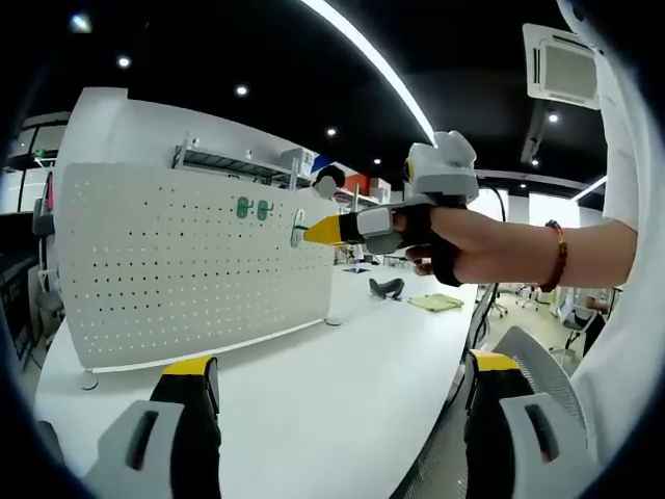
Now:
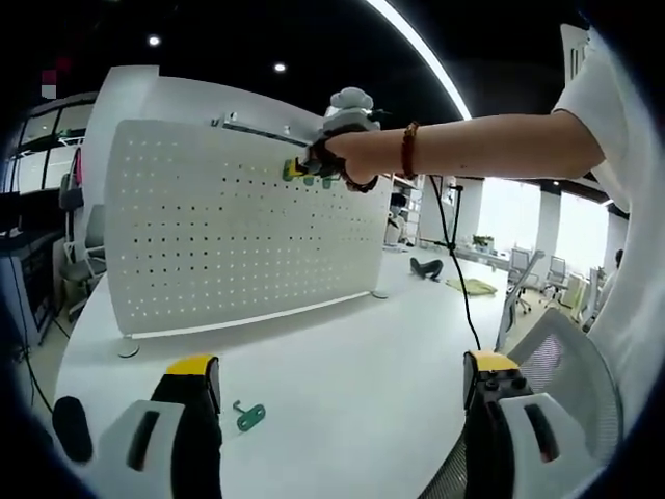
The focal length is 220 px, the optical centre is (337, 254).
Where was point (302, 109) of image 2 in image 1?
[263, 131]
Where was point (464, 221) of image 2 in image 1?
hidden
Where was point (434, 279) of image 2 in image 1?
[396, 298]
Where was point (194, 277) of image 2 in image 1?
[150, 313]
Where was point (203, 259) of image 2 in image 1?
[156, 296]
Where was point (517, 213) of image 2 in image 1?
hidden
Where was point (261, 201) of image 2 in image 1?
[205, 238]
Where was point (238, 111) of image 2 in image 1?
[200, 137]
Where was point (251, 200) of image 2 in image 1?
[196, 237]
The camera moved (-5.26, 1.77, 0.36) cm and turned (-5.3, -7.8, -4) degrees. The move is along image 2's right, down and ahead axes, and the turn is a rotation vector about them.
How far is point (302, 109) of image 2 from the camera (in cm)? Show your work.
Match in image 1: (263, 131)
Lens distortion: too large to triangulate
Estimated depth ≈ 285.6 cm
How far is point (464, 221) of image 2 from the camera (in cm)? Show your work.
Match in image 1: hidden, so can't triangulate
Estimated depth ≈ 496.1 cm
